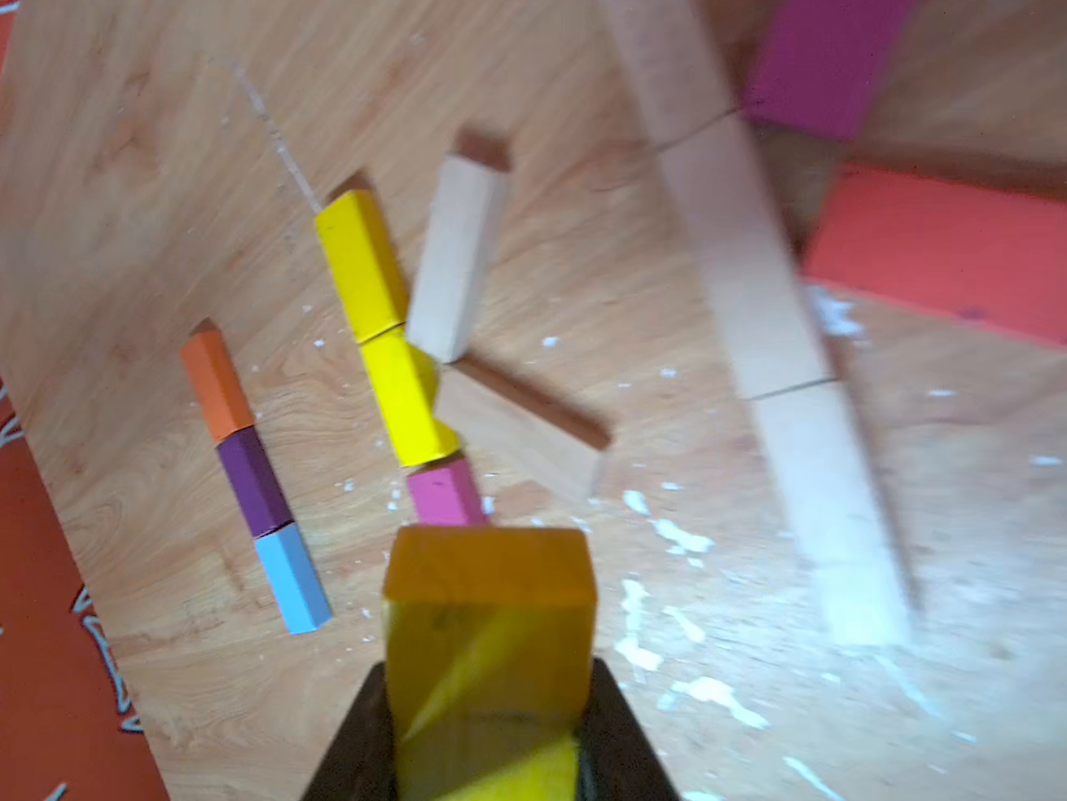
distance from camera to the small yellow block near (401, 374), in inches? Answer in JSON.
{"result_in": 9.8}

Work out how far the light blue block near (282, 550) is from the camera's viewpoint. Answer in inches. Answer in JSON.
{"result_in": 13.2}

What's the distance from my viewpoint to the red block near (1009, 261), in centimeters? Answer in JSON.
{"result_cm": 12.9}

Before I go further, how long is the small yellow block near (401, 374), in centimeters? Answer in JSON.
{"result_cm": 5.8}

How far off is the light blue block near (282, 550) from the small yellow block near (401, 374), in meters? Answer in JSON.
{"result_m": 0.159}

